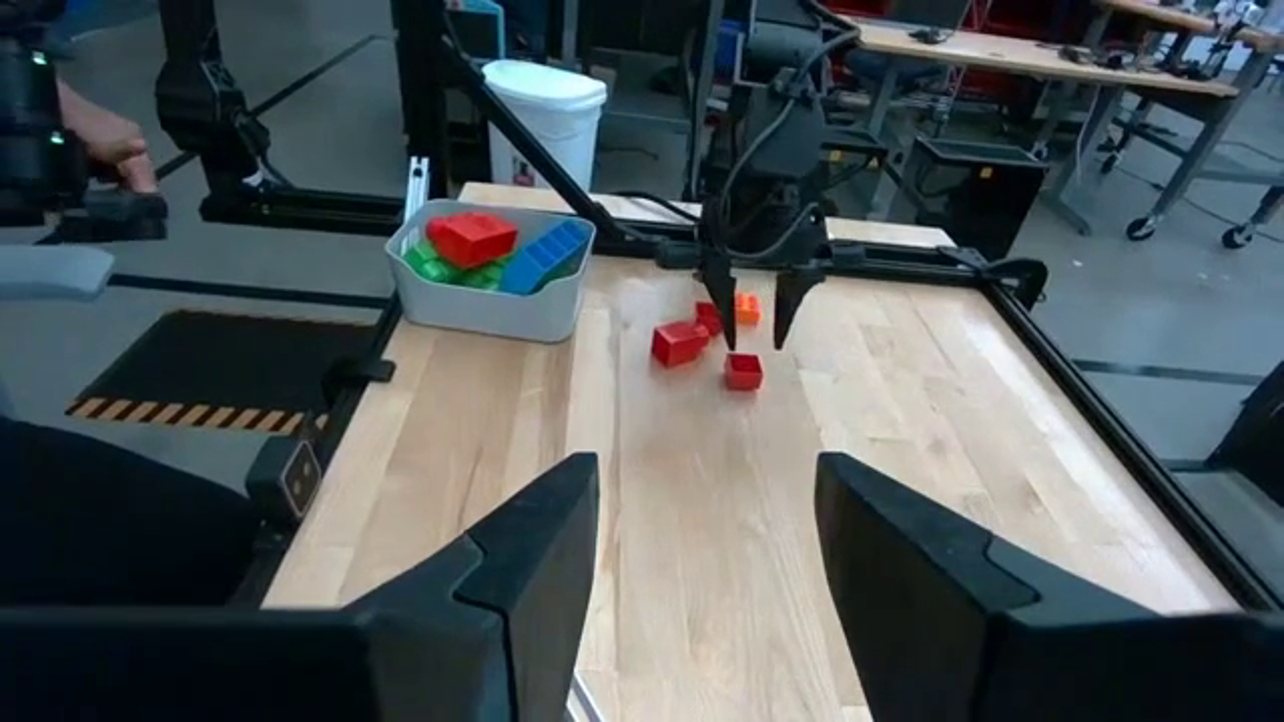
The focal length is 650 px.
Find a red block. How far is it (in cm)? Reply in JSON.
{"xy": [474, 237], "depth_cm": 65.2}
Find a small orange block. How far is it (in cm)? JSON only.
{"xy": [755, 317], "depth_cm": 73.4}
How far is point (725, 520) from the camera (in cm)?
51.4
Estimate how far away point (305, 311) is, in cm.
207.3
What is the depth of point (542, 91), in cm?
224.0
